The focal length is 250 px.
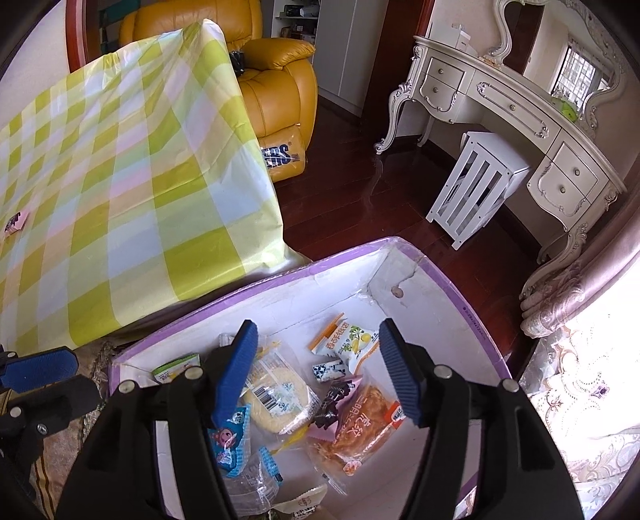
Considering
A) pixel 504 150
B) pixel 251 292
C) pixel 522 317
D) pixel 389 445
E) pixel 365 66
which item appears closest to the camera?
pixel 251 292

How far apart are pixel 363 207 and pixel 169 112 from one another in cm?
95.4

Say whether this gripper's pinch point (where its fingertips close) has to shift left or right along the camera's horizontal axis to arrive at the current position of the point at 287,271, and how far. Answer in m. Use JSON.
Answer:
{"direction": "left", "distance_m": 0.027}

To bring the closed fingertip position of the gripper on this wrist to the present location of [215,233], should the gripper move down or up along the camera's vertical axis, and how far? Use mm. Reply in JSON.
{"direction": "up", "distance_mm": 61}

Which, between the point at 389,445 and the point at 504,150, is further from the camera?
the point at 504,150

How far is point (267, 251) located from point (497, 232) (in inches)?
58.44

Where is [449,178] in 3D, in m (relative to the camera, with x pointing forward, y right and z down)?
(0.893, 0.552, -0.360)

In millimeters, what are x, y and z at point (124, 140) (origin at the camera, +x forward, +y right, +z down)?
(249, -294, -186)

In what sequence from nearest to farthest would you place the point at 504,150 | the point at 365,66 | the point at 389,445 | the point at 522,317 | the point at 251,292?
the point at 251,292
the point at 389,445
the point at 504,150
the point at 522,317
the point at 365,66

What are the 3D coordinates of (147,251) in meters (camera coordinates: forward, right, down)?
(0.168, -0.142, -0.010)

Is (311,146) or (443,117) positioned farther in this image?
(311,146)

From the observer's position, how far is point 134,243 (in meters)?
0.17

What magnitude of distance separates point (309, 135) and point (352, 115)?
91.9cm

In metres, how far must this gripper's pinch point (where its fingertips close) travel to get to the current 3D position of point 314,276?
0.10

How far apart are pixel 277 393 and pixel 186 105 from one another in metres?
0.34

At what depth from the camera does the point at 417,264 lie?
23.7cm

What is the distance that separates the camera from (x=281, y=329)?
0.29 metres

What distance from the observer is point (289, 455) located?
0.662ft

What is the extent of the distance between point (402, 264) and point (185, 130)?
0.968 feet

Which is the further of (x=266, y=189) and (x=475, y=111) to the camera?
(x=475, y=111)

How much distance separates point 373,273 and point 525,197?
1457mm

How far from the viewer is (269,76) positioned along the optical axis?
78.7 centimetres

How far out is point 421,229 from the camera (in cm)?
107.6

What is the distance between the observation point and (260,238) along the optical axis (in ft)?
0.62

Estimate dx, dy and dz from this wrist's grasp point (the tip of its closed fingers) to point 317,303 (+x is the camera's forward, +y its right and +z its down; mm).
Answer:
(152, -3, 9)

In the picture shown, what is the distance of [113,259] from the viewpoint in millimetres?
159

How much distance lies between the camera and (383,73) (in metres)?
1.12
